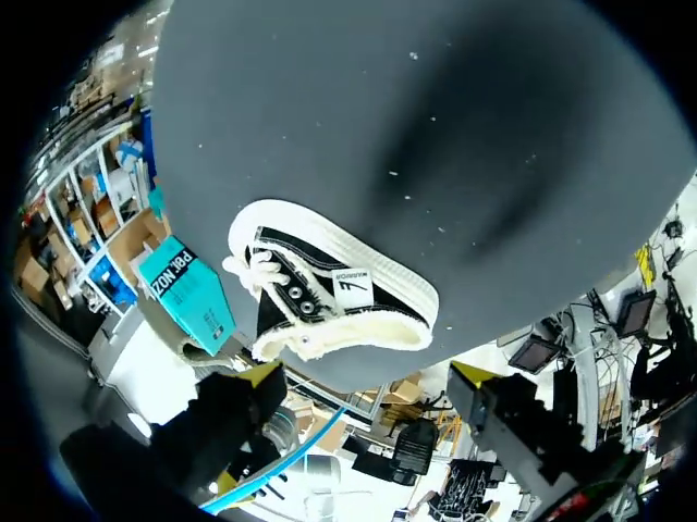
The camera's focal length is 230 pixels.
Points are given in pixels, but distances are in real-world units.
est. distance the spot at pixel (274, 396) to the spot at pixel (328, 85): 20.8 centimeters
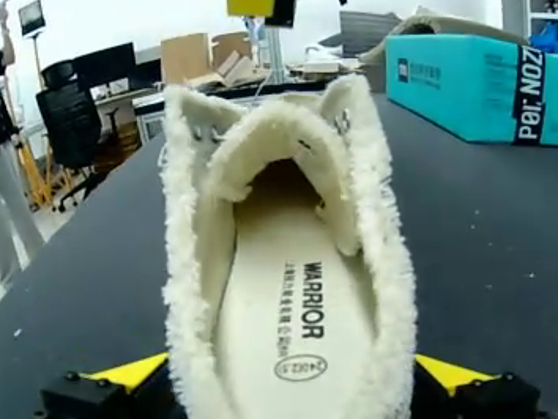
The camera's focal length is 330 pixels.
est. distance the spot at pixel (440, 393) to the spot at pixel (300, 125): 9.5 centimeters
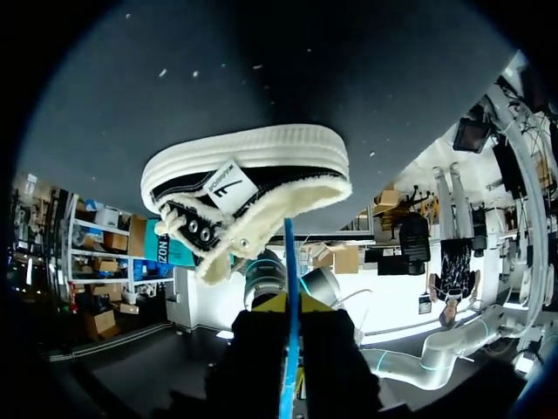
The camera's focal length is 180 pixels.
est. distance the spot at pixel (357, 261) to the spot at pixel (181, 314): 371.9 centimeters
